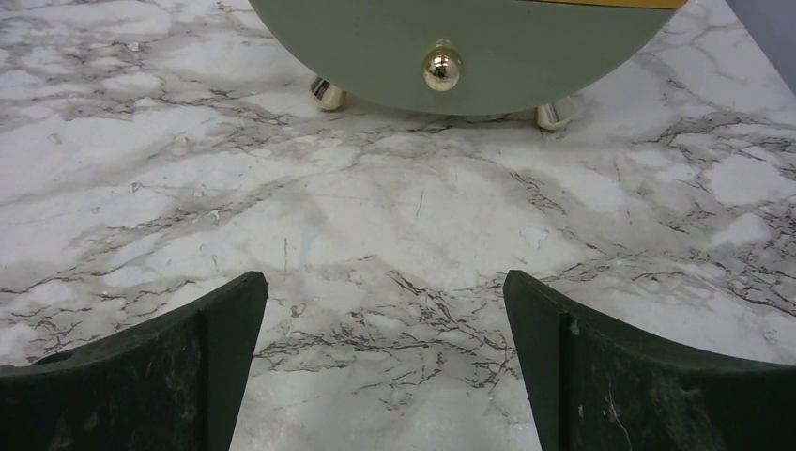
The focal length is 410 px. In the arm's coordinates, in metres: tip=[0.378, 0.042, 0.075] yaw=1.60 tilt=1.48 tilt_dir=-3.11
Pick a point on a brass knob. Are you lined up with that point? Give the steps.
Brass knob: pixel (441, 66)
Spot straight below the gripper: (387, 338)
Gap right in the image ≈ 0.030 m
Gap up in the image ≈ 0.125 m
Image right, in the arm's axes = (cos(yaw), sin(yaw)) = (cos(1.60), sin(1.60)) = (-0.029, 1.000)
Image up, in the arm's axes = (-sin(yaw), cos(yaw)) = (-1.000, -0.029)
Move = gap right * image right + gap up * image up = 0.030 * (-0.029, 1.000) + 0.125 * (-1.000, -0.029) = (-0.126, 0.026) m
Goal = tip + move = (0.378, 0.042) + (-0.126, 0.026) = (0.252, 0.068) m
Distance to move = sqrt((-0.126)^2 + 0.026^2) = 0.129 m
Lined up (within 0.02 m)? 0.129 >= 0.02, so no
